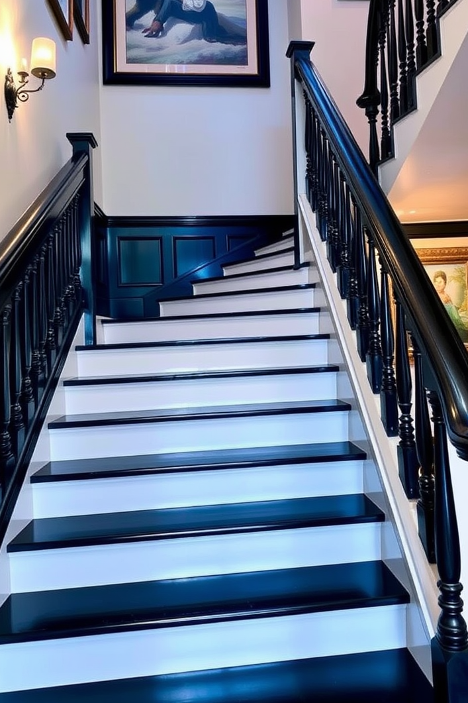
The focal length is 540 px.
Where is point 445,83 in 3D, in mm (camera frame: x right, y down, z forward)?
(824, -1046, 2056)

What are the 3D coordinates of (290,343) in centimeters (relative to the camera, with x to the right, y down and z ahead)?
(24, -4, 229)

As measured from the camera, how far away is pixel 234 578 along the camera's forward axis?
5.14 feet

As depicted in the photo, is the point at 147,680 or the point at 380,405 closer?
the point at 147,680

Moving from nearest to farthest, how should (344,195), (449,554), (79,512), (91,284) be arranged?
(449,554) < (79,512) < (344,195) < (91,284)

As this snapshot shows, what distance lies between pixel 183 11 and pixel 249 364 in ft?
10.6

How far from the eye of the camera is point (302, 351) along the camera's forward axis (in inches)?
90.4

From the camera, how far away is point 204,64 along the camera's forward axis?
13.4 feet

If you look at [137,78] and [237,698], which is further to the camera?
[137,78]

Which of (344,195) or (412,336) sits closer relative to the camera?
(412,336)

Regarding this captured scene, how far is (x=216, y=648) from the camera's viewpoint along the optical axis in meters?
1.40

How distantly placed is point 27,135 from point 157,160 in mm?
2043

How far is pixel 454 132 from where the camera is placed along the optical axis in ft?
7.65

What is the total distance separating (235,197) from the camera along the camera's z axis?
4172mm

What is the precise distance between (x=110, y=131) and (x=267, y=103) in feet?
4.11

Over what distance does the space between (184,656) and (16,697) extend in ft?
1.32

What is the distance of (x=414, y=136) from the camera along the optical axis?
93.4 inches

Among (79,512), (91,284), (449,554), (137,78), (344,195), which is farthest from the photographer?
(137,78)

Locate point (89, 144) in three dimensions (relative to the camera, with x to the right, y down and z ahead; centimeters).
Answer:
(-72, -103, 260)

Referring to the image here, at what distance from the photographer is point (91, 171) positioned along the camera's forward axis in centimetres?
267

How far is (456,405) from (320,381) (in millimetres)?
1069

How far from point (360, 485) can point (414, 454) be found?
1.30 feet

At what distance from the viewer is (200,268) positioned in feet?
13.4
